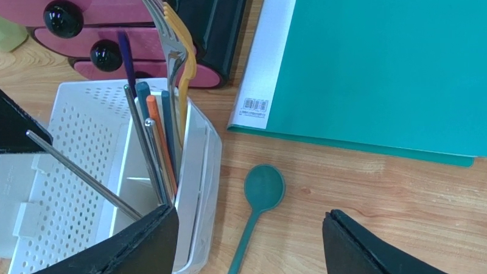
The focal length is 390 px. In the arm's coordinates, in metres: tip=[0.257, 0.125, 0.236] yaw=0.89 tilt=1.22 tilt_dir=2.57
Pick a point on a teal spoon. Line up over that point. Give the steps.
Teal spoon: at (264, 182)
Going straight down, the gripper lands at: (322, 264)
Error right in the picture ≈ -0.050 m
Error up in the picture ≈ 0.077 m
Picture right, in the arm's axes = (cos(yaw), sin(yaw)) = (cos(0.89), sin(0.89)) = (0.629, 0.777)
Picture up, in the arm's axes = (-sin(yaw), cos(yaw)) = (-0.777, 0.629)
Move = error right * picture right + error up * picture up = -0.050 * (0.629, 0.777) + 0.077 * (-0.777, 0.629) = (-0.091, 0.010) m
New position = tip + move = (0.257, 0.125) + (-0.091, 0.010) = (0.166, 0.135) m
Length of the move = sqrt((-0.091)^2 + 0.010^2) = 0.092 m
Lined up to begin with (within 0.02 m)? 0.092 >= 0.02, so no
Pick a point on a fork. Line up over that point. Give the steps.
Fork: at (175, 52)
Going straight down, the gripper lands at: (322, 264)
Error right in the picture ≈ -0.066 m
Error up in the picture ≈ 0.121 m
Picture right, in the arm's axes = (cos(yaw), sin(yaw)) = (cos(0.89), sin(0.89)) = (0.629, 0.777)
Picture up, in the arm's axes = (-sin(yaw), cos(yaw)) = (-0.777, 0.629)
Move = error right * picture right + error up * picture up = -0.066 * (0.629, 0.777) + 0.121 * (-0.777, 0.629) = (-0.136, 0.025) m
New position = tip + move = (0.257, 0.125) + (-0.136, 0.025) = (0.121, 0.150) m
Length of the move = sqrt((-0.136)^2 + 0.025^2) = 0.138 m
Lined up to begin with (within 0.02 m)? 0.138 >= 0.02, so no
